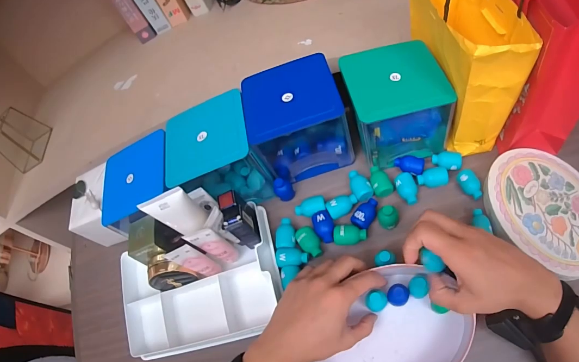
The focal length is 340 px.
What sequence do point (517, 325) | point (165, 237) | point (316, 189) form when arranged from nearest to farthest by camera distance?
point (517, 325), point (165, 237), point (316, 189)

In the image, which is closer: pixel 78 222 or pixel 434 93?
pixel 434 93

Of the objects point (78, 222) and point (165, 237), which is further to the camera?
point (78, 222)

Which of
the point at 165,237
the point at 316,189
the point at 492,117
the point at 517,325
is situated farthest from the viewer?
the point at 316,189

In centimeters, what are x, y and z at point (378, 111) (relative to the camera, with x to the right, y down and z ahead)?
(10.1, -8.3, 37.4)

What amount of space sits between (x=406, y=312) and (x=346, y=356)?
9.2cm

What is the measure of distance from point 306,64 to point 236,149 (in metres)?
0.15

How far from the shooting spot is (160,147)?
0.45 metres

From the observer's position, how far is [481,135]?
0.39 meters

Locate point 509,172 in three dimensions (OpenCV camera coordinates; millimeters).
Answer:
(286, -21, 373)

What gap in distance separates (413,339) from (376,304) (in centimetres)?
6.5

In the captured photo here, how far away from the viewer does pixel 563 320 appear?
21.4 cm

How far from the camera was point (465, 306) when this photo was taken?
0.27 meters

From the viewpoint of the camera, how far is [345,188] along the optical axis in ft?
1.49

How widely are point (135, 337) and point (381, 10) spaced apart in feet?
2.25

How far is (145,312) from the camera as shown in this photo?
47.5 centimetres

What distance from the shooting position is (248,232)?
42.2cm

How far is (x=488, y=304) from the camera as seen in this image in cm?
25.1

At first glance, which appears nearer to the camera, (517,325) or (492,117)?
(517,325)

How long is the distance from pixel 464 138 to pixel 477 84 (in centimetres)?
11.4

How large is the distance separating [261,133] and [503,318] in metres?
0.35

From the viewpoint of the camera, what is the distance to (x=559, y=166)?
0.35 meters

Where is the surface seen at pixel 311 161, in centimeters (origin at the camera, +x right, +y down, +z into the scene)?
(3.2, -2.8, 48.3)
